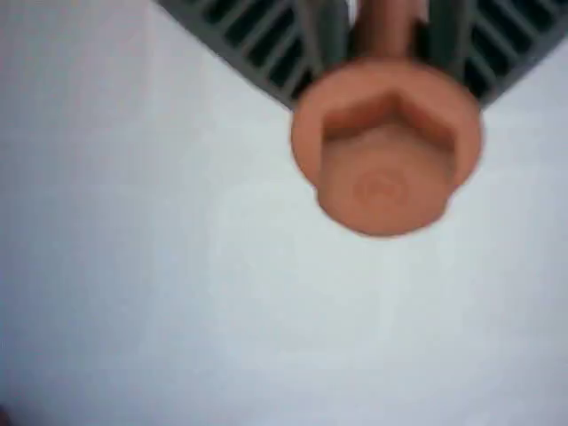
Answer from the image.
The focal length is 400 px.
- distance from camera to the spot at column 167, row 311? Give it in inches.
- 11.0 in
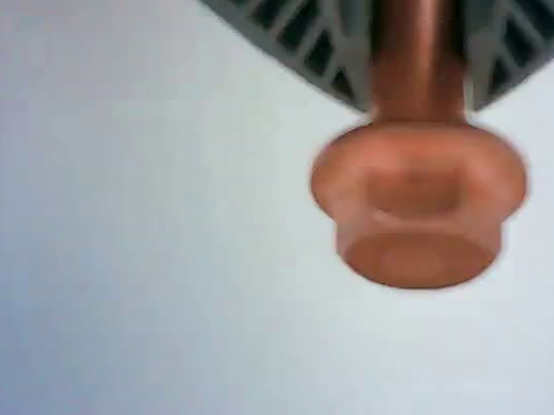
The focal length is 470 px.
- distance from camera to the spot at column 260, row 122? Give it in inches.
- 9.6 in
